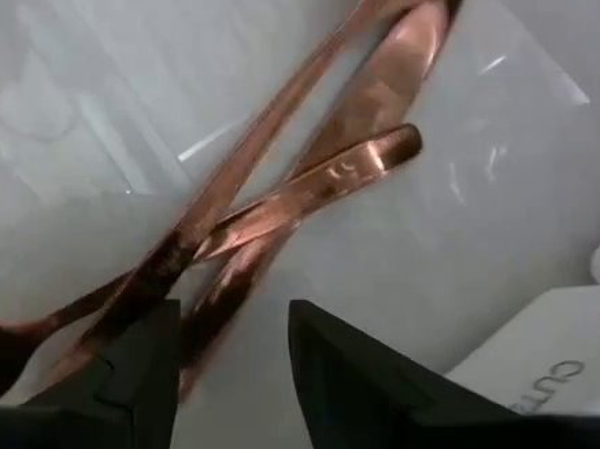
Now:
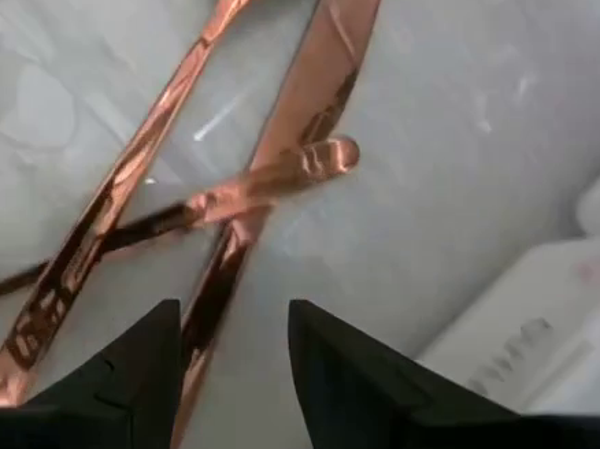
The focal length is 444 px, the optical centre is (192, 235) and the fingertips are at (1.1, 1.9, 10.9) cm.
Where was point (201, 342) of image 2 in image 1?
[201, 346]
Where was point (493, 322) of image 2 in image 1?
[515, 361]
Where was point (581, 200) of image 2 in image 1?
[597, 253]
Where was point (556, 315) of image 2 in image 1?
[586, 358]
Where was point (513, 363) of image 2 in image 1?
[548, 402]
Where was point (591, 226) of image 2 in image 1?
out of view
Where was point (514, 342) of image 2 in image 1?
[546, 384]
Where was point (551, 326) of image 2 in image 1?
[585, 370]
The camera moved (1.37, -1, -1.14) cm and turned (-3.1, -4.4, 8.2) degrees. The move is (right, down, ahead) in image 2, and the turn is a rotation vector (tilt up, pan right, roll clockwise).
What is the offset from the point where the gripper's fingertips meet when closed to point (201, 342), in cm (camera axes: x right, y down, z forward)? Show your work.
Same point in image 1: (201, 346)
Lens distortion: small
Without the rotation = (201, 346) rotated by (3.1, 4.4, -8.2) degrees = (249, 317)
Parallax in x = 249 - 201 = 48 px
Pixels from centre = 249 - 192 = 57 px
Depth = (focal length × move right - pixels from centre × move ahead) / parallax = (444 × 1.37 - 57 × (-1.14)) / 48 = (608.28 - (-64.98)) / 48 = 673.26 / 48 = 14.0 cm
Right of the camera = (x - centre x) × depth / focal length = (201 - 192) × 14.0 / 444 = 0.3 cm
Down from the camera = (y - centre y) × depth / focal length = (342 - 235) × 14.0 / 444 = 3.4 cm
From the fingertips = (right, down, depth) - fingertips = (0.3, 3.4, 14.0) - (1.1, 1.9, 10.9) = (-0.8, 1.5, 3.1) cm
Between the fingers? no
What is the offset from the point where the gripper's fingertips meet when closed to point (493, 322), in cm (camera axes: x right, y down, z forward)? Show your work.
Same point in image 1: (515, 361)
Lens distortion: small
Without the rotation = (515, 361) rotated by (3.1, 4.4, -8.2) degrees = (580, 291)
Parallax in x = 580 - 493 = 87 px
Pixels from centre = 580 - 192 = 388 px
Depth = (focal length × move right - pixels from centre × move ahead) / parallax = (444 × 1.37 - 388 × (-1.14)) / 87 = (608.28 - (-442.32)) / 87 = 1050.6 / 87 = 12.1 cm
Right of the camera = (x - centre x) × depth / focal length = (493 - 192) × 12.1 / 444 = 8.2 cm
Down from the camera = (y - centre y) × depth / focal length = (322 - 235) × 12.1 / 444 = 2.4 cm
From the fingertips = (right, down, depth) - fingertips = (8.2, 2.4, 12.1) - (1.1, 1.9, 10.9) = (7.1, 0.5, 1.2) cm
Between the fingers? no
